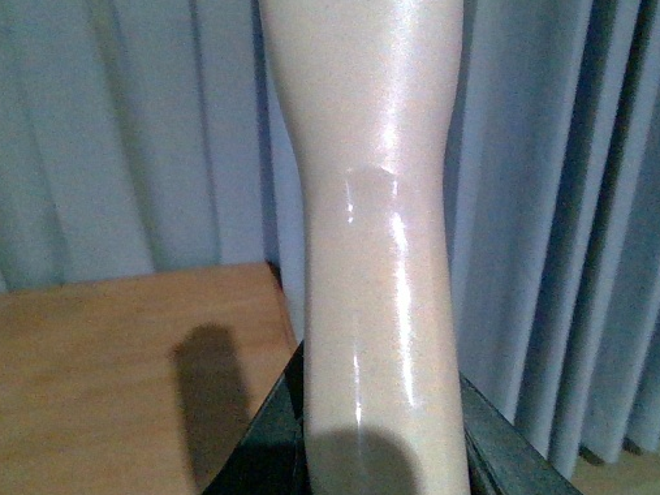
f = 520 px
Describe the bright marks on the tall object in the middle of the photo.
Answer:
It has narrow, shiny white streaks of reflected light running lengthwise.
Which of the spot at column 103, row 138 and the spot @ column 374, row 185 is at the front, depth-wise?
Answer:
the spot @ column 374, row 185
Depth to the spot at column 533, row 48, please.
Answer:
62.9 centimetres
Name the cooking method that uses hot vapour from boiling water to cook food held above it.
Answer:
Steaming
quick check: the spot at column 637, row 197 or the spot at column 466, row 448 closer to cam?
Answer:
the spot at column 466, row 448
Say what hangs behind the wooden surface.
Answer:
Blue-grey curtains
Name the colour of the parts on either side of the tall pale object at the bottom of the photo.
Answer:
Black
I wonder if the spot at column 18, row 25 is further away from the camera than the spot at column 513, row 119.
Answer:
no
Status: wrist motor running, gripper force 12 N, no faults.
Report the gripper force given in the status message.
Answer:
12 N
